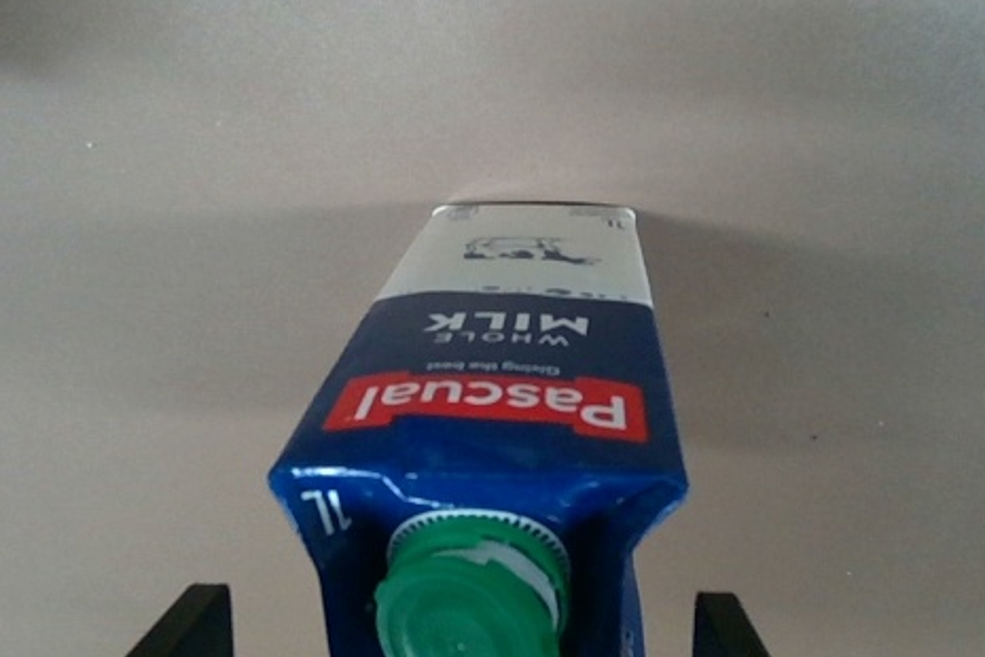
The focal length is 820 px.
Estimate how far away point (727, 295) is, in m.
0.31
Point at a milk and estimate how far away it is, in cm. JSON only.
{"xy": [511, 340], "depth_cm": 16.8}
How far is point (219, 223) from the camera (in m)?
0.31
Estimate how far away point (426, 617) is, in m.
0.12
